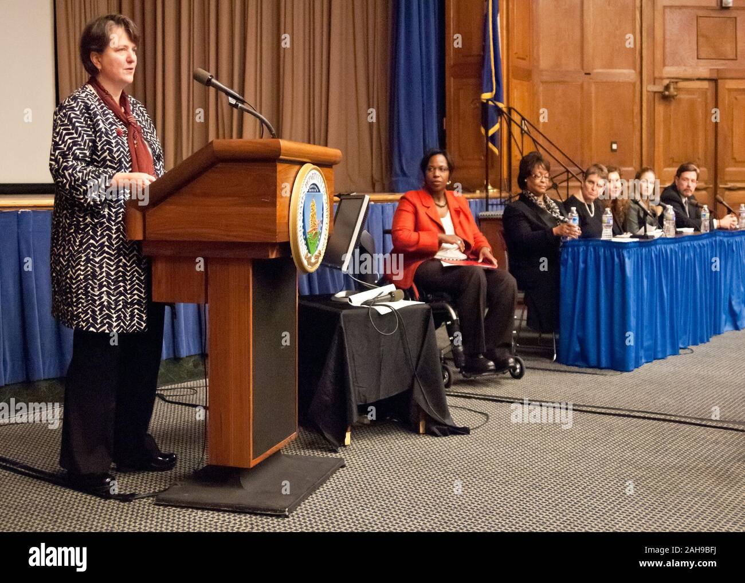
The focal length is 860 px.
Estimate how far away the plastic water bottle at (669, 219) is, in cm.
539.5
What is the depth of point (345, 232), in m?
3.695
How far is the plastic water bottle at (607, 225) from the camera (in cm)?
489.1
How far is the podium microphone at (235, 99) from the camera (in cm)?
232.8
